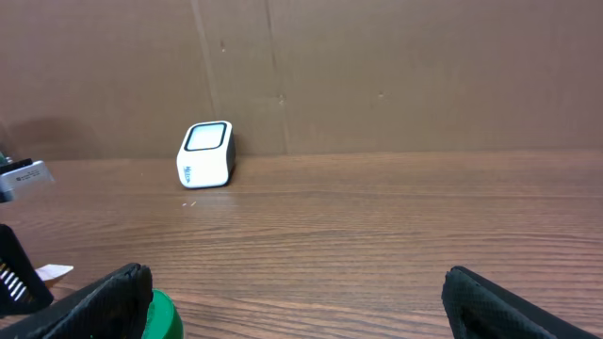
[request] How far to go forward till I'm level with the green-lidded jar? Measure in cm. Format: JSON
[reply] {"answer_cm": 6.9}
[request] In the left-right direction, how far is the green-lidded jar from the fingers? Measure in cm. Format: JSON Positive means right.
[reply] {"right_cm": -8.8}
